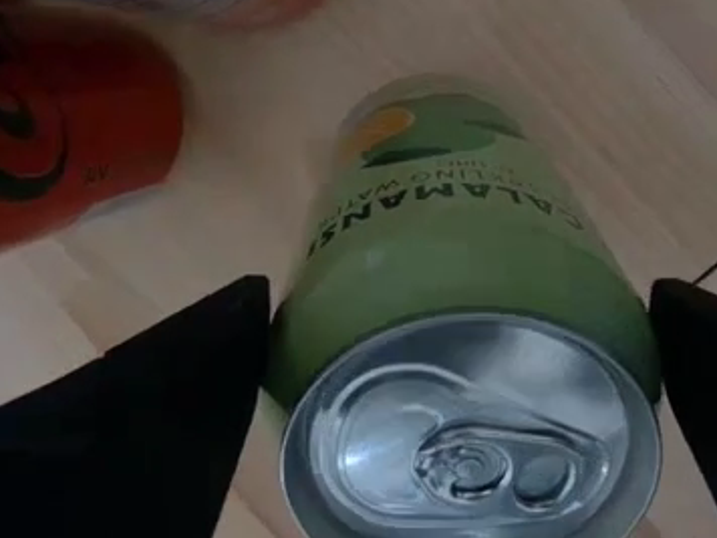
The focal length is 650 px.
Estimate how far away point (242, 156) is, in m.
0.222
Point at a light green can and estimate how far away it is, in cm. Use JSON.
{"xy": [454, 240], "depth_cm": 9.4}
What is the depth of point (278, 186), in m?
0.221
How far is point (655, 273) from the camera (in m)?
0.210
